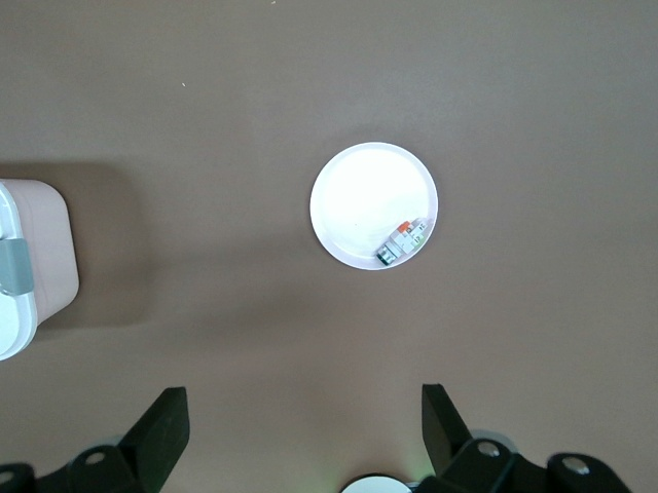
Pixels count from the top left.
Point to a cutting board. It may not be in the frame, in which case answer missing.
missing

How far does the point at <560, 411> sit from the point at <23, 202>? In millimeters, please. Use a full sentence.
The vector from the point at <23, 202> to the point at <560, 411> has a length of 847 millimeters.

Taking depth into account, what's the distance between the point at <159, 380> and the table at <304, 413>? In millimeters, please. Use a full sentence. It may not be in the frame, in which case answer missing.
The table at <304, 413> lies at a distance from the point at <159, 380> of about 243 millimeters.

